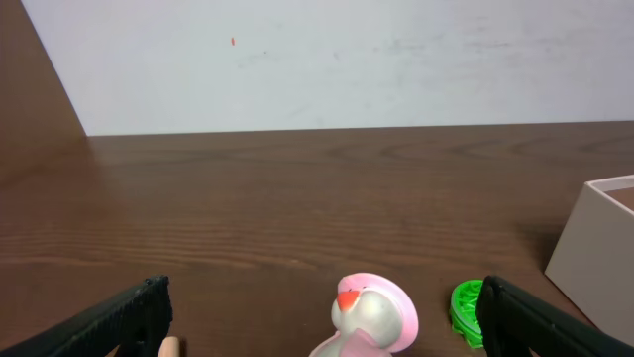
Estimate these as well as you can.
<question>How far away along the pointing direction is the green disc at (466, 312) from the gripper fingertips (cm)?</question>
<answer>11 cm forward.</answer>
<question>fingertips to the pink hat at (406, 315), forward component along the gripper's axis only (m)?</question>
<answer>Close to 0.09 m.</answer>
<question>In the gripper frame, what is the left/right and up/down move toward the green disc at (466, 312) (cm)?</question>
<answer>Move the gripper 11 cm to the right and 13 cm down.</answer>
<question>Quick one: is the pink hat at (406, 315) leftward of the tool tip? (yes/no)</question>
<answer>no</answer>
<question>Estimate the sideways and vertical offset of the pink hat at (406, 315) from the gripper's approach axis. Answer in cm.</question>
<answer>The sideways and vertical offset from the gripper's axis to the pink hat at (406, 315) is 6 cm to the right and 12 cm down.</answer>
